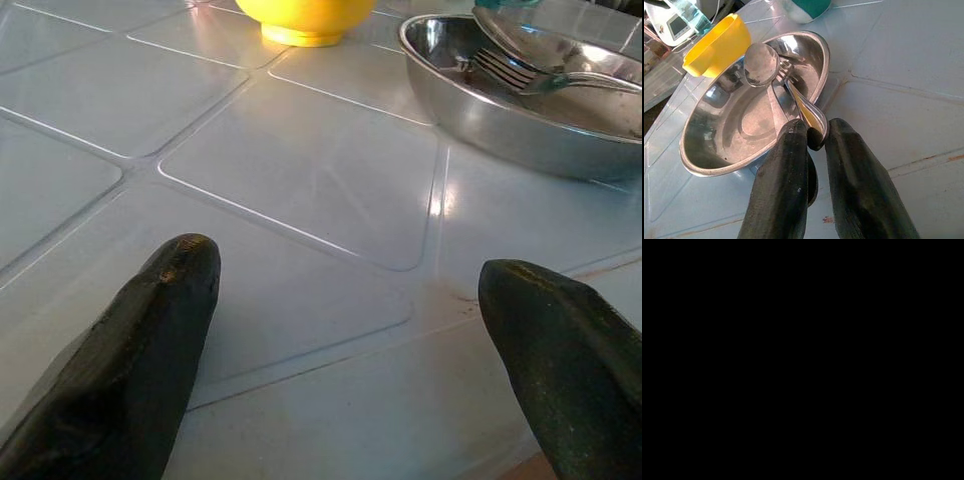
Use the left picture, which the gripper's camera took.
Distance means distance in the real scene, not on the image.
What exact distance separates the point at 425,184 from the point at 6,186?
0.154m

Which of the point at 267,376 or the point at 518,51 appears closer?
the point at 267,376

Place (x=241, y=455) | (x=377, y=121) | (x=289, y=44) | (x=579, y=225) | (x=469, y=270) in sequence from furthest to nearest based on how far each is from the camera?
(x=289, y=44) > (x=377, y=121) > (x=579, y=225) > (x=469, y=270) > (x=241, y=455)

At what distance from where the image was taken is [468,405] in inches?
3.83

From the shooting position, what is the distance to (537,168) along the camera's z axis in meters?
0.183

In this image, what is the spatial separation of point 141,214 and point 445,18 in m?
0.212

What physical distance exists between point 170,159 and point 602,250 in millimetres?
169

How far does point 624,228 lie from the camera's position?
0.533 feet

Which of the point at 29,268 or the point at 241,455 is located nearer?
the point at 241,455

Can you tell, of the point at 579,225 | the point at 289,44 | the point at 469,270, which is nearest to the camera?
the point at 469,270

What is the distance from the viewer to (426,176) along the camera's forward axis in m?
0.173

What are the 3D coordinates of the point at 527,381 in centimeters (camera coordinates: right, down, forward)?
(4.0, 2.9, 8.0)

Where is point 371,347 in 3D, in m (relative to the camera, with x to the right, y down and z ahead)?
(0.012, 0.029, 0.107)

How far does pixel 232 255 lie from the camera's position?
0.413ft

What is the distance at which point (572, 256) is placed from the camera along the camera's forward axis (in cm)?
14.5

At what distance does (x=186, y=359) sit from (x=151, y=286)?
17 mm

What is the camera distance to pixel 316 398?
0.310 ft

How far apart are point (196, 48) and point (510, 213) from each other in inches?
8.43

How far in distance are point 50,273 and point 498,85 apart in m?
0.237

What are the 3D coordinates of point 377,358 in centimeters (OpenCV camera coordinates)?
(1.4, 3.1, 10.4)

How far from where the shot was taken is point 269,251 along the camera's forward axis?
0.129 m

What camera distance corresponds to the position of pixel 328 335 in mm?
108

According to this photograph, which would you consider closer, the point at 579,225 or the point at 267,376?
the point at 267,376
